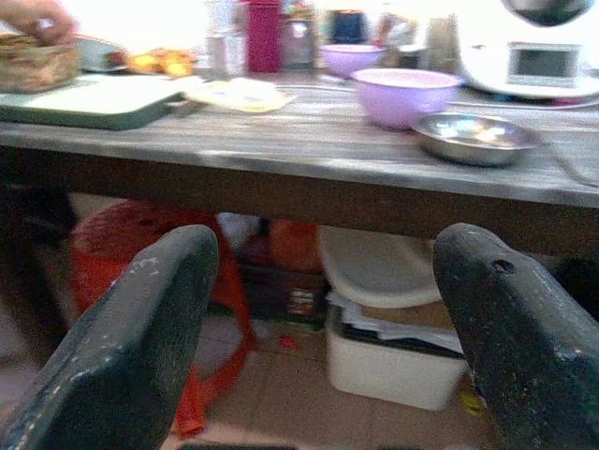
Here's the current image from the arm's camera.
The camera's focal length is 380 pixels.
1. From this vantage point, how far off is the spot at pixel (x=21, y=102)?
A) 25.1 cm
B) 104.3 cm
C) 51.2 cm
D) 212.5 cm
C)
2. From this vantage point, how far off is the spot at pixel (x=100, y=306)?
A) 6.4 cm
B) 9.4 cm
A)
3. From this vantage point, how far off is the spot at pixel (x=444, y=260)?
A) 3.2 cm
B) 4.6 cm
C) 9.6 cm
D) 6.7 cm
C)
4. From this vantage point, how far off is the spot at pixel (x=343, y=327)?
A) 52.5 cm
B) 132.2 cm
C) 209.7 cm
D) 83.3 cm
D)
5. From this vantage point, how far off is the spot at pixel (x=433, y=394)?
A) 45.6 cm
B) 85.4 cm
B)
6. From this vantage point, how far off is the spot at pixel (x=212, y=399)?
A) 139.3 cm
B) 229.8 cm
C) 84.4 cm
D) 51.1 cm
C)
